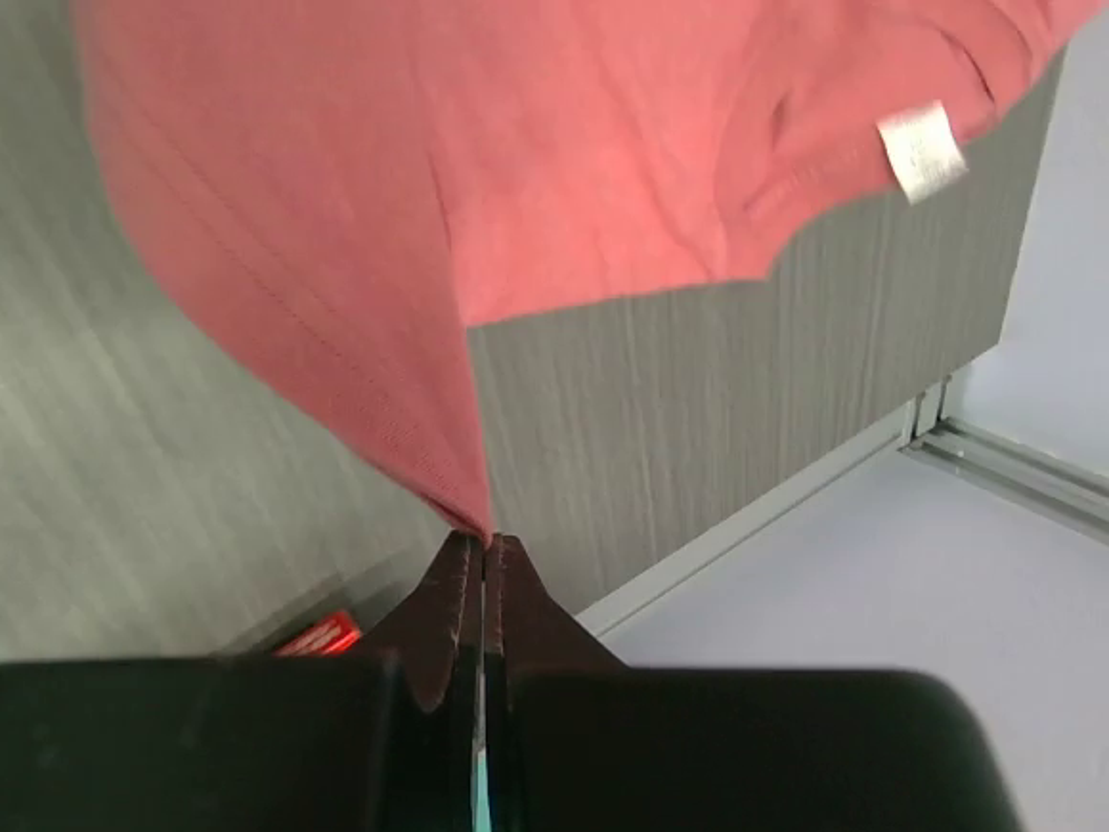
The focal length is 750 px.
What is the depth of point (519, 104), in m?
0.25
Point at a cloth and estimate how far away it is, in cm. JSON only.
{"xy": [350, 180], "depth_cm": 22.5}
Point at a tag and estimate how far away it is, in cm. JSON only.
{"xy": [924, 153], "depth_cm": 30.8}
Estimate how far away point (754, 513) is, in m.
0.48
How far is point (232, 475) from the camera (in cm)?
26.0
